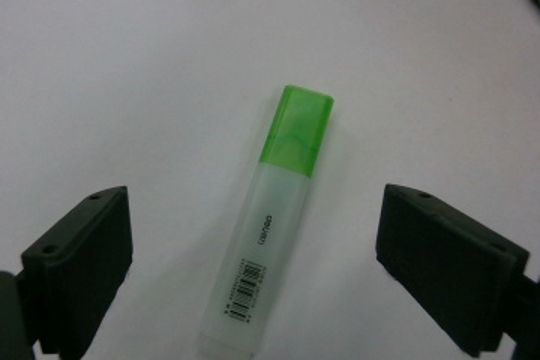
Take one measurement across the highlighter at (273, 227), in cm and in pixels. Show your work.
Real size ≈ 2.5 cm
Opposite edges: (239, 216), (294, 234)
Size in the image = √((294 − 239)² + (234 − 216)²) = 58 px
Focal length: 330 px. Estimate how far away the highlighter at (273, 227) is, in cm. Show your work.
Distance from the camera = focal length × real size ÷ size in the image = 330 × 2.5 ÷ 58 = 14.2 cm
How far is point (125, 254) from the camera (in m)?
0.093
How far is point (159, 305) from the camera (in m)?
0.141
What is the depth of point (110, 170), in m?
0.159
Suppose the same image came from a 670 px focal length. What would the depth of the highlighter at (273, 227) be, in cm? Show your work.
Distance from the camera = focal length × real size ÷ size in the image = 670 × 2.5 ÷ 58 = 28.9 cm
